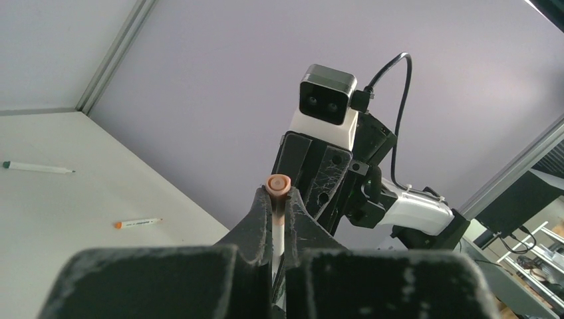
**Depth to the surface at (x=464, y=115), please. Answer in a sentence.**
Relative to the camera, the surface at (x=464, y=115) sits at a depth of 742 millimeters.

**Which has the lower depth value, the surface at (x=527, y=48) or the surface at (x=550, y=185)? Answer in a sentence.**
The surface at (x=527, y=48) and the surface at (x=550, y=185) differ in depth, and the closer of them is the surface at (x=527, y=48).

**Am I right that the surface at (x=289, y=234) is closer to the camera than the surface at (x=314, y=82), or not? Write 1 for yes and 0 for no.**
1

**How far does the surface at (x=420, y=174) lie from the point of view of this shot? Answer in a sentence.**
The distance from the camera to the surface at (x=420, y=174) is 787 millimeters.

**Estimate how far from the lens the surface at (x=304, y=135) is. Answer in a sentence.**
The surface at (x=304, y=135) sits 244 millimeters from the camera.

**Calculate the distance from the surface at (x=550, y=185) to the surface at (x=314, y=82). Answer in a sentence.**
Going straight from the surface at (x=550, y=185) to the surface at (x=314, y=82) covers 964 millimeters.

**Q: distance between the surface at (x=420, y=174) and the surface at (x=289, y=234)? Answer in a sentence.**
Measured in 3D, the distance from the surface at (x=420, y=174) to the surface at (x=289, y=234) is 794 millimeters.

